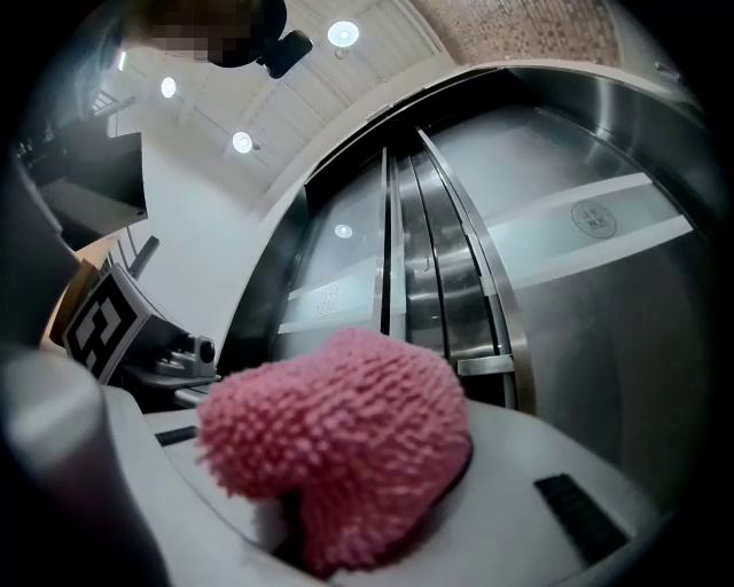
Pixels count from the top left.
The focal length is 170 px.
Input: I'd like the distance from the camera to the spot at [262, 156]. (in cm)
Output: Approximately 355.1 cm.
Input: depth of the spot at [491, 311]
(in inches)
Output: About 11.6 in from the camera.
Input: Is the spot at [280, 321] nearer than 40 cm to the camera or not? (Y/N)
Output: N
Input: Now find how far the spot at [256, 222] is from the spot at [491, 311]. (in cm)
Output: I get 527.6 cm.
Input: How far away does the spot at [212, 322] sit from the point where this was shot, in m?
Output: Somewhere near 2.766 m.
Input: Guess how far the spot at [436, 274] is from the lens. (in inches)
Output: About 16.3 in.
